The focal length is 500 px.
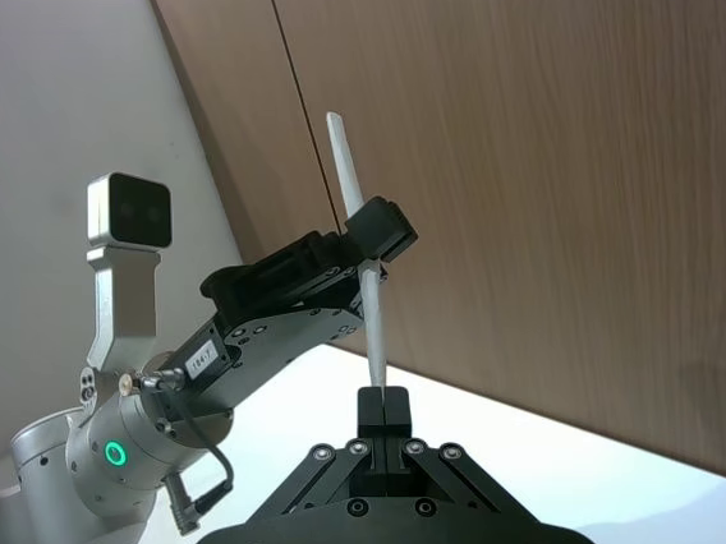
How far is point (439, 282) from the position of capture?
0.582 m

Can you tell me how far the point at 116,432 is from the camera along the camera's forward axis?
0.242 metres

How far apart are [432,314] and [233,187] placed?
1.572 feet

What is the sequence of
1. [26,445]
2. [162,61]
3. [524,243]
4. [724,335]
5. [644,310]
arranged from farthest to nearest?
1. [162,61]
2. [524,243]
3. [644,310]
4. [724,335]
5. [26,445]

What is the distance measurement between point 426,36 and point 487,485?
0.423 m

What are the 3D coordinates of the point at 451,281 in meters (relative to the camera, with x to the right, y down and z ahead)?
(0.099, 0.011, 0.563)

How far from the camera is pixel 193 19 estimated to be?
2.526ft

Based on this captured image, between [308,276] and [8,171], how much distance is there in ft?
2.584

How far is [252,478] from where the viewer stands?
1.888ft

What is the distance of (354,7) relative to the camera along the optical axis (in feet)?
1.677

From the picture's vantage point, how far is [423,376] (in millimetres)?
681

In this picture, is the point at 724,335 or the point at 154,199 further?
the point at 724,335

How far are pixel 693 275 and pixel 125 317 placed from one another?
384 millimetres

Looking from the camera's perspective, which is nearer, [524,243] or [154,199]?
[154,199]

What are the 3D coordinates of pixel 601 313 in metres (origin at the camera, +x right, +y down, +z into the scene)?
(0.205, 0.036, 0.436)

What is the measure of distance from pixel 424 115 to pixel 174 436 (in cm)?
38.2

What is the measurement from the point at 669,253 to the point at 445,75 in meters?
0.239

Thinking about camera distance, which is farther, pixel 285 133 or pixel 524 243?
pixel 285 133

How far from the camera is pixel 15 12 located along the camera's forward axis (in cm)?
73.9

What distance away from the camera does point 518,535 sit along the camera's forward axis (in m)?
0.102

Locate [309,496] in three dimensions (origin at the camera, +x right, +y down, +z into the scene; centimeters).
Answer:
(-1.4, 6.0, 13.2)

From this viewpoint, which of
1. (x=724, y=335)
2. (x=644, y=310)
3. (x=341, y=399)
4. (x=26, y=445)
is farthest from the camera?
(x=341, y=399)

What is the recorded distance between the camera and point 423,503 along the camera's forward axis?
0.374ft
